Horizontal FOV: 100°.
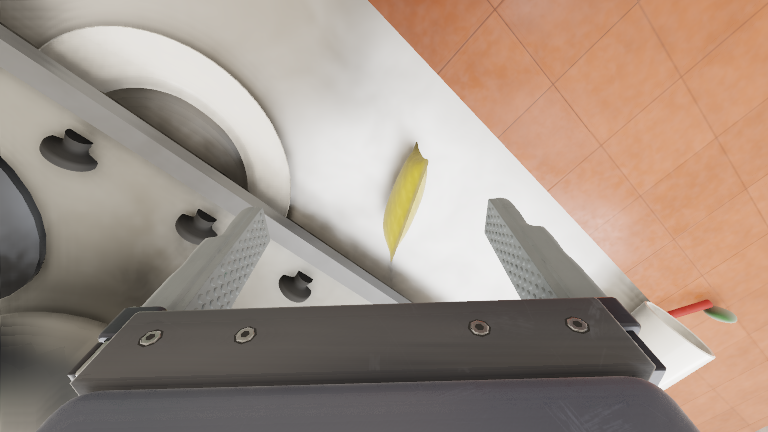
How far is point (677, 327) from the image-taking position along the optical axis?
0.461 meters

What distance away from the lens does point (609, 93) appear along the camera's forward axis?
4.142 feet

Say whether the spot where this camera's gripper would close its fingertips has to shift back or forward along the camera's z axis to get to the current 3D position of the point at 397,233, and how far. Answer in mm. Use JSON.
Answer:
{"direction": "forward", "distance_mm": 154}

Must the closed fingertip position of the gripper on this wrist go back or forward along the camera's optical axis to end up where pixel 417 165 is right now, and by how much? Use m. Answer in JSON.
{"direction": "forward", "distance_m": 0.129}

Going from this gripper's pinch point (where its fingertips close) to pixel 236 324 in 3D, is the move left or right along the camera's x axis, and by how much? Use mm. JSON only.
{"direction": "left", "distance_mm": 29}

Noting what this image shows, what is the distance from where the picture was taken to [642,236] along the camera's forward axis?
1590 mm

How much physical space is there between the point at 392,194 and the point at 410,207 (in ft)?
0.104

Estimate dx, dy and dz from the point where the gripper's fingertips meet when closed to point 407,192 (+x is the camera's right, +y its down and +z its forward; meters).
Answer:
(0.026, -0.024, 0.139)

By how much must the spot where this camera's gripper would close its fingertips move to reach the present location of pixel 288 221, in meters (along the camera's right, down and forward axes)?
(-0.095, 0.004, 0.171)

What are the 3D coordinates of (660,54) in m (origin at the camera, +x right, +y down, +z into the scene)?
(1.038, -0.606, 1.208)

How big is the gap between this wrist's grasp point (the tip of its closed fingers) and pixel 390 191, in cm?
20.2

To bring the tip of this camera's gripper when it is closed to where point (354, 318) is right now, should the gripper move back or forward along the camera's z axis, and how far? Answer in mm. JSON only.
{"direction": "back", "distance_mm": 91}

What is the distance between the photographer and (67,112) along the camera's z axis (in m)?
0.275

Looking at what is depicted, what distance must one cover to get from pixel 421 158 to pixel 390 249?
3.83 inches

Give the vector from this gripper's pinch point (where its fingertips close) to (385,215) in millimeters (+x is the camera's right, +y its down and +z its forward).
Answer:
(6, -2, 169)

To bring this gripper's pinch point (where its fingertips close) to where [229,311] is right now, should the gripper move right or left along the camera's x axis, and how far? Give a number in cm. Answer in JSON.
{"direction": "left", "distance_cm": 3.3}

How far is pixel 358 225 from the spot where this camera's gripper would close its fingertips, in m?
0.219

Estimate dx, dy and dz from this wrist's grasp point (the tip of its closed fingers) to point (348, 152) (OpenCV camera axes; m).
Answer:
(-0.033, -0.069, 0.176)

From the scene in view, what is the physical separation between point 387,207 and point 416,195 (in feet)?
0.132

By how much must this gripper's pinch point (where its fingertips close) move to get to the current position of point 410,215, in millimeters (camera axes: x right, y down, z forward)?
(30, -2, 149)
